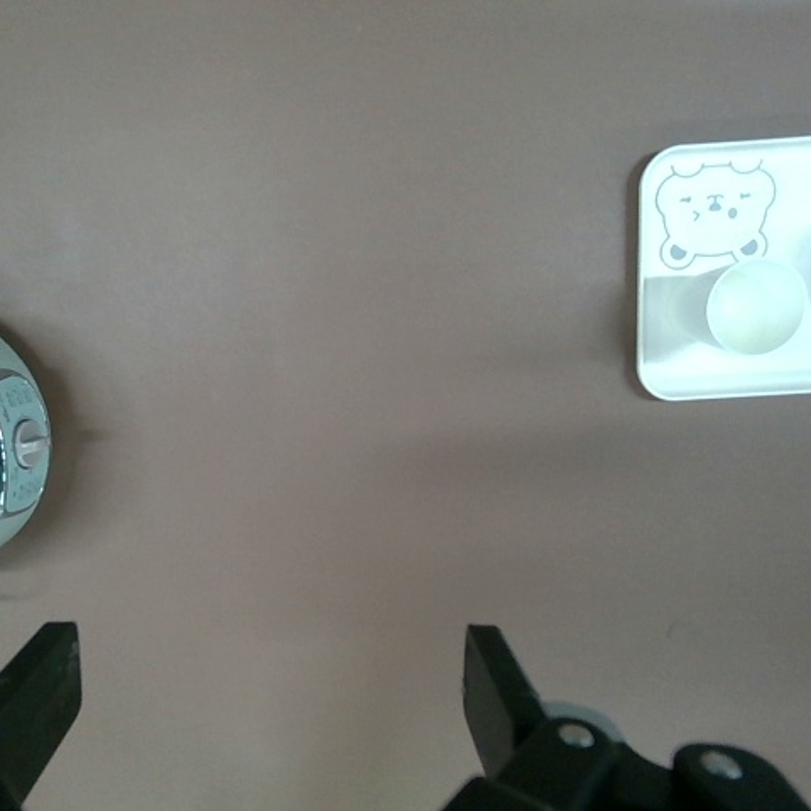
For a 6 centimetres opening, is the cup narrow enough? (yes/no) no
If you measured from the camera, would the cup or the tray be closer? the cup
